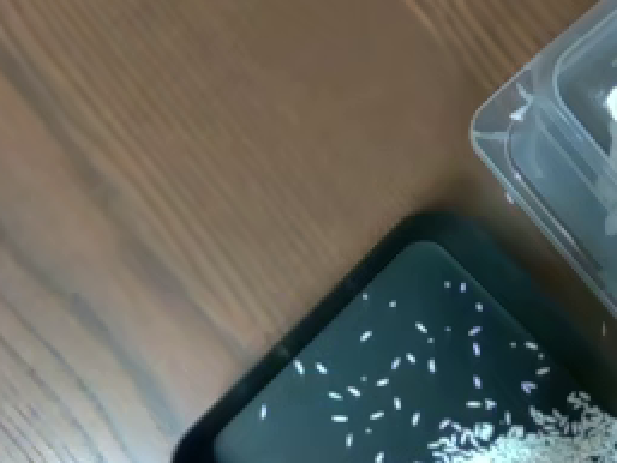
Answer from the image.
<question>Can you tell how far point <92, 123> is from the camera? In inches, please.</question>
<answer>16.7</answer>
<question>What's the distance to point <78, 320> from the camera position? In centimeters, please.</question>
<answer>40.6</answer>
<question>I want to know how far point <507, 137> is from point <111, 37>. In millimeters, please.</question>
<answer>217</answer>
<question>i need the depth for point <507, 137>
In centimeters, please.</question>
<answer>41.7</answer>
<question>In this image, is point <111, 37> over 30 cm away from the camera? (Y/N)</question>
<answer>Y</answer>
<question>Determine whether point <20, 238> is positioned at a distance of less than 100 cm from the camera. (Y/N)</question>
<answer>Y</answer>
